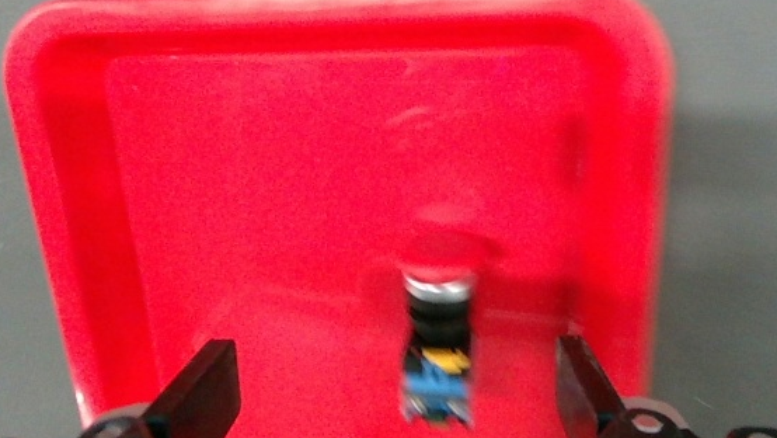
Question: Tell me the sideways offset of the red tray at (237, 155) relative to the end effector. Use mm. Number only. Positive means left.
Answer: 80

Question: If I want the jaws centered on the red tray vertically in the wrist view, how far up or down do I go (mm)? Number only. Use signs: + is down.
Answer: -60

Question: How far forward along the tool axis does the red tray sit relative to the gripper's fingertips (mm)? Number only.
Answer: 92

